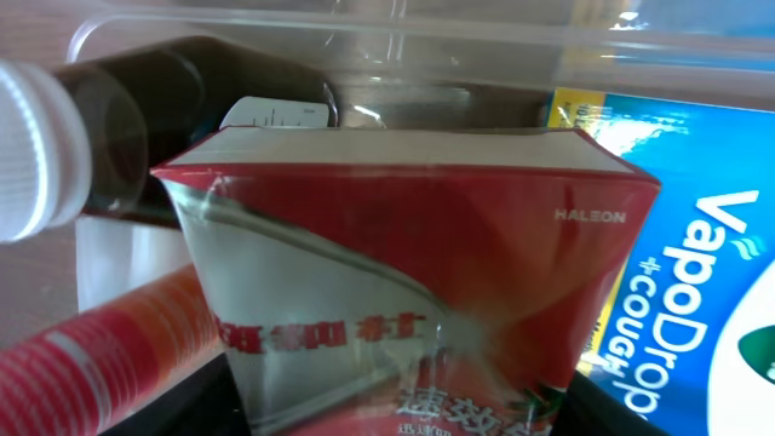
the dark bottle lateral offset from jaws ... 2.2 in to the left
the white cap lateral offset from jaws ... 2.3 in to the left
